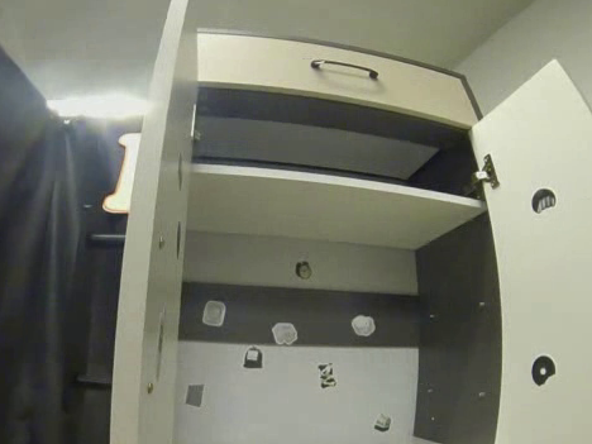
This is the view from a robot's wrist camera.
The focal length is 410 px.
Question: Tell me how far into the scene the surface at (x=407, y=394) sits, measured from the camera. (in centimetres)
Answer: About 71.3 cm from the camera.

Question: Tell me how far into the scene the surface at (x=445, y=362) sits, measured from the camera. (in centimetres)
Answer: About 64.1 cm from the camera.

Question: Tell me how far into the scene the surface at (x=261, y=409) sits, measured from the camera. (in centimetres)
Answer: About 64.0 cm from the camera.

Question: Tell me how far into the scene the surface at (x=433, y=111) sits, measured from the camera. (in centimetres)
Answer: About 67.2 cm from the camera.

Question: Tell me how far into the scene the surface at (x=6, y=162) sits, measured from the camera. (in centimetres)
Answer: About 78.1 cm from the camera.

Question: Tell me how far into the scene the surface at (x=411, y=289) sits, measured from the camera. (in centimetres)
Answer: About 80.0 cm from the camera.

